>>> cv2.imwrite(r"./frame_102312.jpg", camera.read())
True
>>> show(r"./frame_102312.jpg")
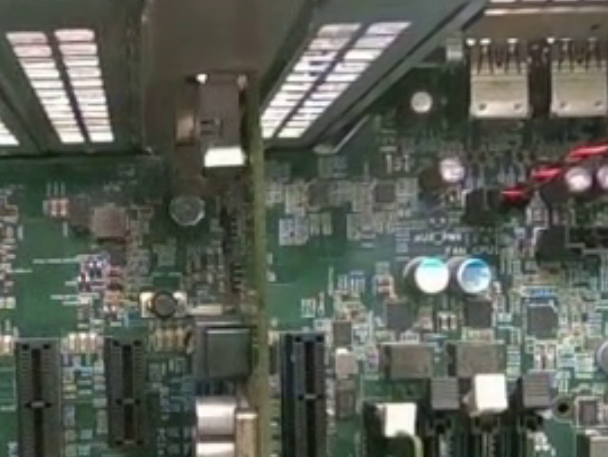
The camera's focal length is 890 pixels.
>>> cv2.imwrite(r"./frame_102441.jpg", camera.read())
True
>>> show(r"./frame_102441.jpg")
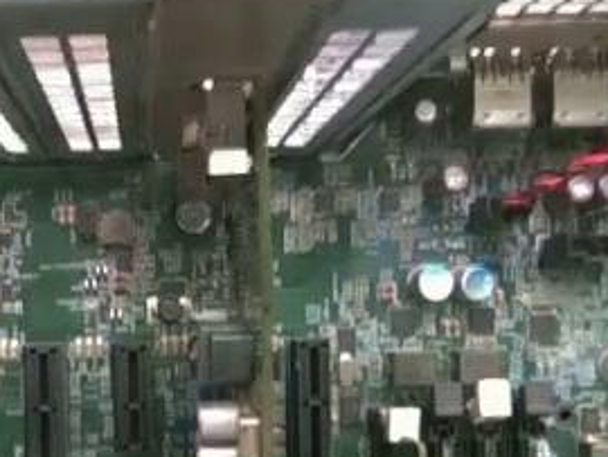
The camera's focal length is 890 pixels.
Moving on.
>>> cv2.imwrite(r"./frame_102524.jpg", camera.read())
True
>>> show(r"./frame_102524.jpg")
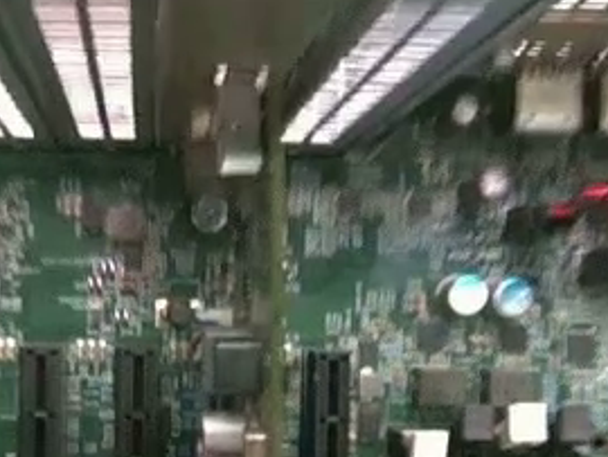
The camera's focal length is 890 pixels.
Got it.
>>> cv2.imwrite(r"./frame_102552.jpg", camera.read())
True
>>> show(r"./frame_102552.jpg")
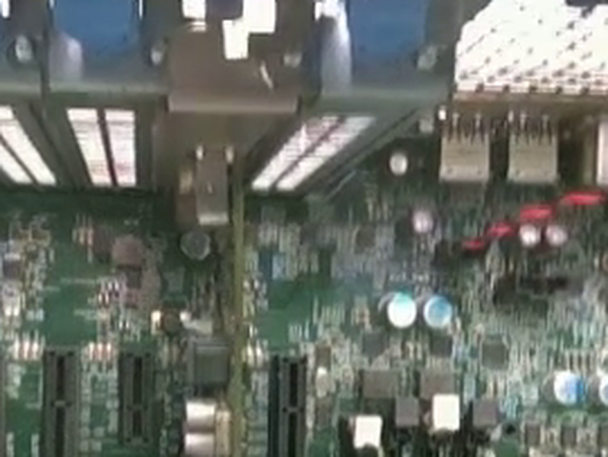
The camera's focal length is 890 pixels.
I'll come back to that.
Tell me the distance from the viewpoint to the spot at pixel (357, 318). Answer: 249 mm
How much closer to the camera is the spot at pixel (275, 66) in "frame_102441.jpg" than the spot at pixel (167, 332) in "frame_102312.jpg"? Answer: 74 mm
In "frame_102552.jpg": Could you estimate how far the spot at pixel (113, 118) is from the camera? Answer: 152 mm
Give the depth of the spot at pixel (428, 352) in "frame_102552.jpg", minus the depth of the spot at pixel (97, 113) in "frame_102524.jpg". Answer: 91 mm
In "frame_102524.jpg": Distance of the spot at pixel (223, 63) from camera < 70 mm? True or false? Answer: false
